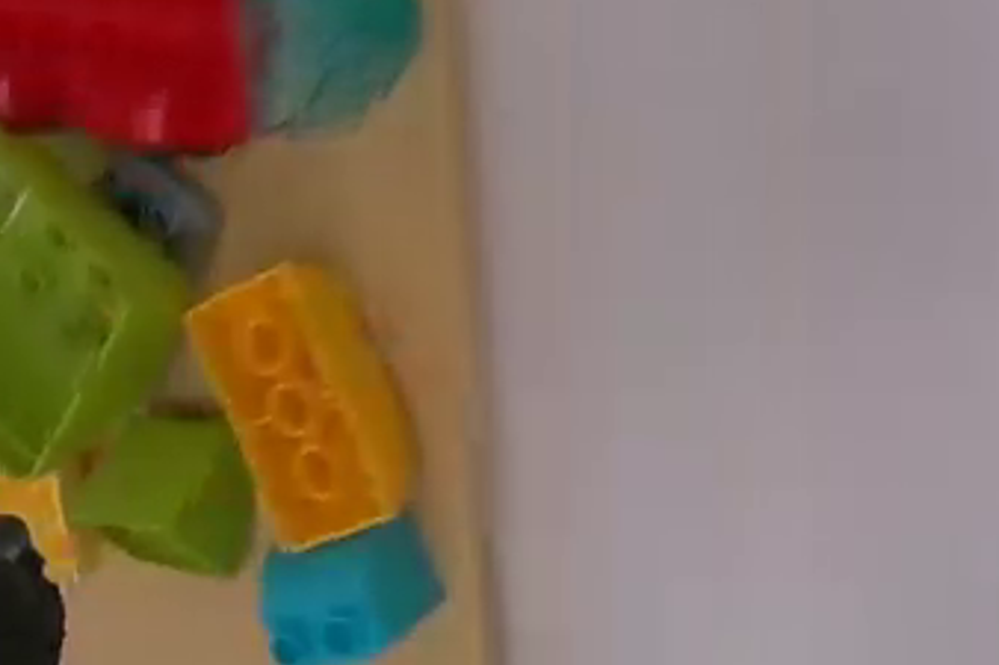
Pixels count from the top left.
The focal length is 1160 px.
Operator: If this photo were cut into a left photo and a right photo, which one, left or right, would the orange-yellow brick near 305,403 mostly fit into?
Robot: left
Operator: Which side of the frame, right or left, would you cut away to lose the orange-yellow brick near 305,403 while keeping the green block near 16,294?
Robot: right
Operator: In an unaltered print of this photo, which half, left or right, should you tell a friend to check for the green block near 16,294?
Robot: left
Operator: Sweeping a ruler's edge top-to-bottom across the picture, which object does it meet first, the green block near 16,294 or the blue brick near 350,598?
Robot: the green block
